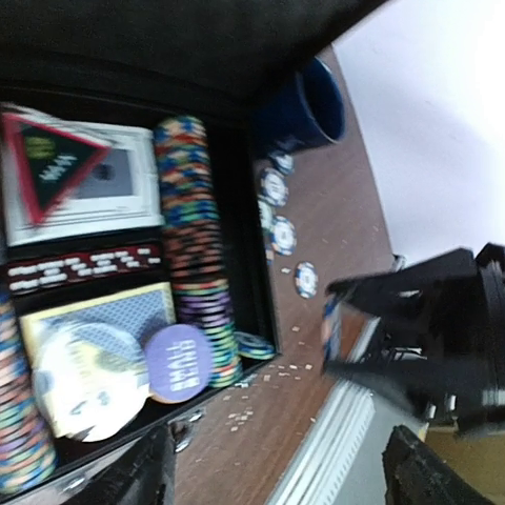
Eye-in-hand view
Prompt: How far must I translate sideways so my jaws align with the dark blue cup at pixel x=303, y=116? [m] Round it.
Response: Just about 0.02 meters right.

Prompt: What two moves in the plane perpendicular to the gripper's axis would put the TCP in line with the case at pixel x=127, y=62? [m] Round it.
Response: You'd move 0.09 meters left and 0.12 meters up.

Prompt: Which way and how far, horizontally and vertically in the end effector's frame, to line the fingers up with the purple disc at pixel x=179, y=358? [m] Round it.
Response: Go 0.06 meters left and 0.05 meters down.

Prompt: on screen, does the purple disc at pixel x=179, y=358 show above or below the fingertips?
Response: In the photo, the purple disc at pixel x=179, y=358 is above the fingertips.

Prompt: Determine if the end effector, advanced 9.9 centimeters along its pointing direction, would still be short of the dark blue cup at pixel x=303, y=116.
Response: Yes.

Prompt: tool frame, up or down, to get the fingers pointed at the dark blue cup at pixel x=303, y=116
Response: Move up.

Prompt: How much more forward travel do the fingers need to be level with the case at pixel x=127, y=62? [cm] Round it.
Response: Roughly 15 centimeters.

